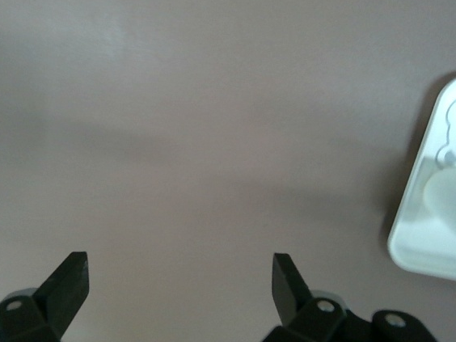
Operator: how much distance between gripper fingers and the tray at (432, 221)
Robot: ~0.320 metres
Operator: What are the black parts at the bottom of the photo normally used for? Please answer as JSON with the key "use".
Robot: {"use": "gripping and picking up objects"}
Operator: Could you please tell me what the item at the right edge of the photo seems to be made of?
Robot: Probably white plastic
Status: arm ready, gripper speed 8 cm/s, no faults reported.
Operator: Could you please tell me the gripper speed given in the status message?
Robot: 8 cm/s
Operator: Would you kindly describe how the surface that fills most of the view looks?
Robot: It is a plain, smooth greyish surface with soft shadows and faint reflections of light.
